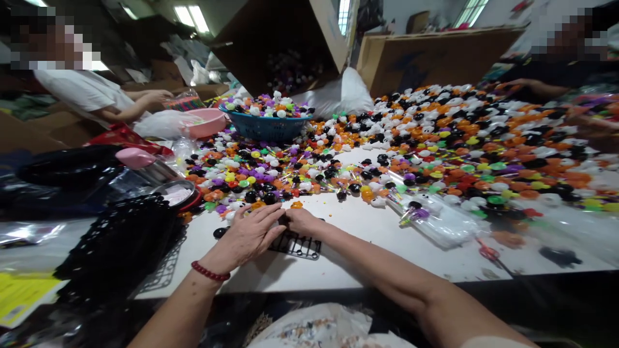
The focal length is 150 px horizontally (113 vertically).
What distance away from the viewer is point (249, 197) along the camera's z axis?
0.391 m

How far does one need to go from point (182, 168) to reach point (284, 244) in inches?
22.87

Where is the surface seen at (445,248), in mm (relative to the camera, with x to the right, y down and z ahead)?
(337, 235, 368)

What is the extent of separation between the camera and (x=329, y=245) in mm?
315

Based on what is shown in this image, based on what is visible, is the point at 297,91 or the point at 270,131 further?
the point at 297,91

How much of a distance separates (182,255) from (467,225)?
2.386 feet

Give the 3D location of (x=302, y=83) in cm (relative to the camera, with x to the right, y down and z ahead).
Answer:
(-1.2, -74.0, 93.0)

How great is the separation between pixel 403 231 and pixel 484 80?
269.7 centimetres

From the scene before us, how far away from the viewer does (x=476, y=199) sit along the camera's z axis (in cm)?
42.0

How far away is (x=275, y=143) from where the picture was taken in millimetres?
627

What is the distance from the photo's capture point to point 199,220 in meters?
0.470

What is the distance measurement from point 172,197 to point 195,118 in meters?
0.577

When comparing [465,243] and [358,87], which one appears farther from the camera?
[358,87]

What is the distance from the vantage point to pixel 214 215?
48.5 centimetres

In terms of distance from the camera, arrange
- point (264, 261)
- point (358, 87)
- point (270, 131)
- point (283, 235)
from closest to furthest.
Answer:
point (264, 261), point (283, 235), point (270, 131), point (358, 87)

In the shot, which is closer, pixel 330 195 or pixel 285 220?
pixel 285 220

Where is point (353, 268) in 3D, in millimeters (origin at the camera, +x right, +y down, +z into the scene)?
(94, 240, 296)

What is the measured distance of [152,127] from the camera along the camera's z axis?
684 mm

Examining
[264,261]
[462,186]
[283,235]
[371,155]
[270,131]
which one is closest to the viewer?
[264,261]

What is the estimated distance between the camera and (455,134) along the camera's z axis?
55.6cm

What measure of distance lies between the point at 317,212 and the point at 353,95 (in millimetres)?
774

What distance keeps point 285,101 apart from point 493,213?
0.806 meters

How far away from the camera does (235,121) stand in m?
0.599
